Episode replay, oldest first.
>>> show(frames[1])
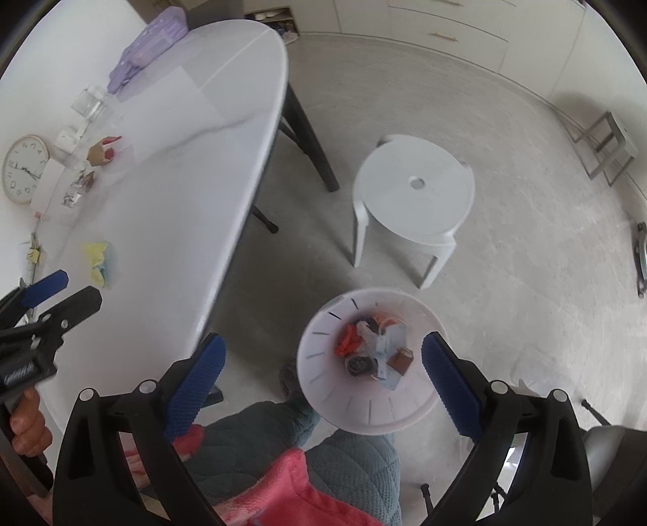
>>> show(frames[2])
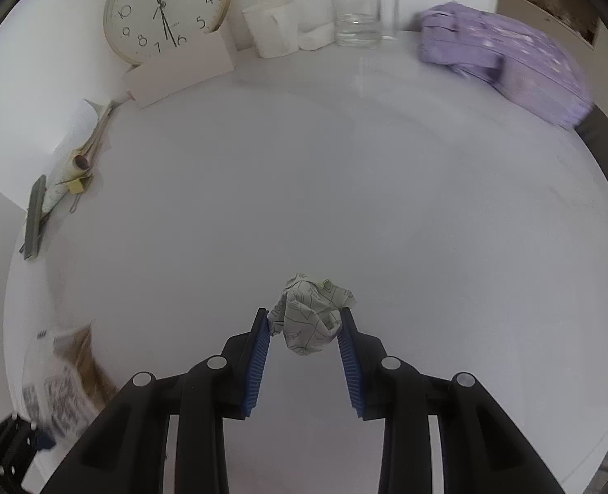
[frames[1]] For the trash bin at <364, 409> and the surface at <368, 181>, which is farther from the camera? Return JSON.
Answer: {"estimate": "surface at <368, 181>"}
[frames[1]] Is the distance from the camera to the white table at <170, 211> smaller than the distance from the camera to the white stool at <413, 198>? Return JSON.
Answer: {"estimate": true}
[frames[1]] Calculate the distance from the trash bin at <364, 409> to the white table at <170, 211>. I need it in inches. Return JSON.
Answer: {"estimate_in": 17.5}
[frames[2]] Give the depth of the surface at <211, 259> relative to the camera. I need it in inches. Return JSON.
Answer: {"estimate_in": 7.8}
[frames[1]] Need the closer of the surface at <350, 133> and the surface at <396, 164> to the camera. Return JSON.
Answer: {"estimate": "surface at <396, 164>"}
